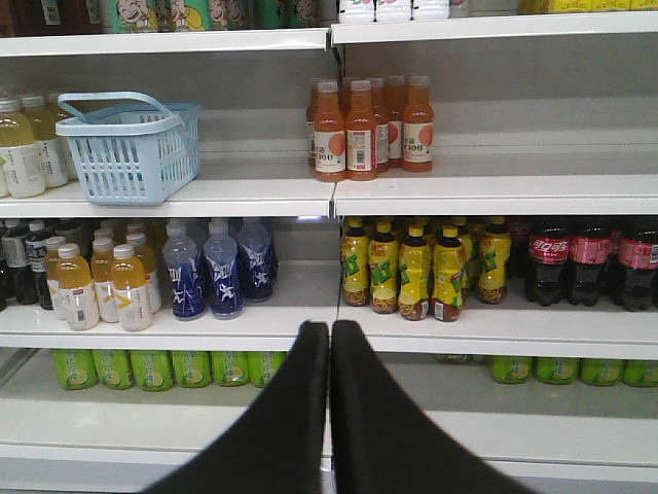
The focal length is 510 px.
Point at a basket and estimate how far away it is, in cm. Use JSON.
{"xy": [136, 151], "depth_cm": 89.4}
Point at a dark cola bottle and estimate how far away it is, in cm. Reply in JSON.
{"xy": [549, 237], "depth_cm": 107.2}
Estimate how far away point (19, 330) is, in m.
1.119
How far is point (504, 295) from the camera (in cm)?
114.7
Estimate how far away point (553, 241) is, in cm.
107.0
